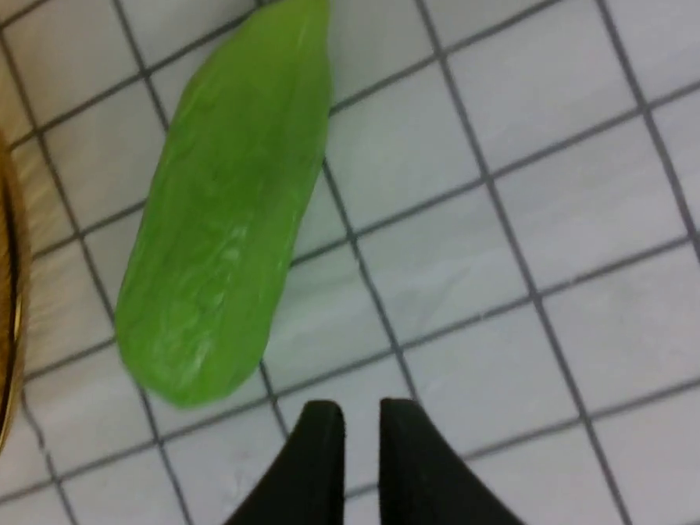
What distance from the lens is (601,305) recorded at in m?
0.217

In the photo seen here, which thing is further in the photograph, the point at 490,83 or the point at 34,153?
the point at 34,153

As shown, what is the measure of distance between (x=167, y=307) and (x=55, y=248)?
0.267 feet

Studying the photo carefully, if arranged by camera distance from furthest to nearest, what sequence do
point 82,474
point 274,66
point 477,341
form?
1. point 82,474
2. point 477,341
3. point 274,66

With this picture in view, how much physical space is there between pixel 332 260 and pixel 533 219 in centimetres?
6.5

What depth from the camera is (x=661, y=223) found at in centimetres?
21.1

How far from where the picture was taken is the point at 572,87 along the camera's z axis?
0.697 feet

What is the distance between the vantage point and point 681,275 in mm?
211

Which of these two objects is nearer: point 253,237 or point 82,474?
point 253,237

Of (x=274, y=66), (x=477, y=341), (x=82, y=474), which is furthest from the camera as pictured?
(x=82, y=474)

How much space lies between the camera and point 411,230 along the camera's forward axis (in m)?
0.228

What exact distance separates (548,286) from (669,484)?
7.0cm

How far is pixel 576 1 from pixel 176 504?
21.5 centimetres

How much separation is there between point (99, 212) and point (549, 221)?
15.6 centimetres

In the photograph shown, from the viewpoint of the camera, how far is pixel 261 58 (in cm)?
19.7

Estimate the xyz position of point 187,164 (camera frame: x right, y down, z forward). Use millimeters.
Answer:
(-47, -28, 202)

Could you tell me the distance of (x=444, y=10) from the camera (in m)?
0.219

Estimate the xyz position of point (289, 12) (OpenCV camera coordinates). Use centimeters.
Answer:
(-1.7, -6.9, 19.8)

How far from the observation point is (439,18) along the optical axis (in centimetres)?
21.9

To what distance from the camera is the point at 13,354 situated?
0.779 feet

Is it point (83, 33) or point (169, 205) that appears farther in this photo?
point (83, 33)

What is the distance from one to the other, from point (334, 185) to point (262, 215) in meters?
0.040

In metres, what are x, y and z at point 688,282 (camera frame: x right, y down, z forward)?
(0.099, 0.006, 0.211)
